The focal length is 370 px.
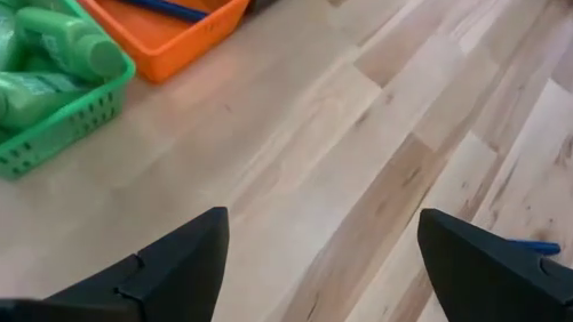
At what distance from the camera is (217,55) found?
1.061ft

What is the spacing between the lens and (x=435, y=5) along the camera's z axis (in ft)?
1.379

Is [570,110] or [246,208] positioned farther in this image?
[570,110]

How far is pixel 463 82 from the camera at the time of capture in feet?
1.252

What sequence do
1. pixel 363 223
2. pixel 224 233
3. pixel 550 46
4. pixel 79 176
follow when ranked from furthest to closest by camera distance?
pixel 550 46 → pixel 363 223 → pixel 79 176 → pixel 224 233

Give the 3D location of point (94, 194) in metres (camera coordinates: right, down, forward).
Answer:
(-0.132, 0.023, 0.254)

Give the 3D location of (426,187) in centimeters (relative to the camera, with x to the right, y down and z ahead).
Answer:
(12.1, 2.3, 32.0)

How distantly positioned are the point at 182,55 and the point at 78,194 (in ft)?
0.409

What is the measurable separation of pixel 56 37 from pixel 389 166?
26.0 centimetres

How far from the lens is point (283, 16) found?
14.12 inches

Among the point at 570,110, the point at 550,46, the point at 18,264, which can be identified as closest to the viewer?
the point at 18,264

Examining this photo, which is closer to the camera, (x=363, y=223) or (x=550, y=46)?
(x=363, y=223)

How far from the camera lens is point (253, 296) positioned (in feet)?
0.828

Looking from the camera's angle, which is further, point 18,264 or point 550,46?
point 550,46

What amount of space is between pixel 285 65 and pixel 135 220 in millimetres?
183

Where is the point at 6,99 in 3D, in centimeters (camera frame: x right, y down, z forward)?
(-14.7, -3.2, 19.4)

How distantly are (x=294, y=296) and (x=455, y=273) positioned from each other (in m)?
0.190

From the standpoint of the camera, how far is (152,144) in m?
0.278

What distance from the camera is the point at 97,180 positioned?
0.847 ft

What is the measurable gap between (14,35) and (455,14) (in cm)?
42.5

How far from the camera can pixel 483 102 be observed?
14.88 inches

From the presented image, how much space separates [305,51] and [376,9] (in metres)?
0.108

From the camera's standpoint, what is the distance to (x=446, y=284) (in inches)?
3.50
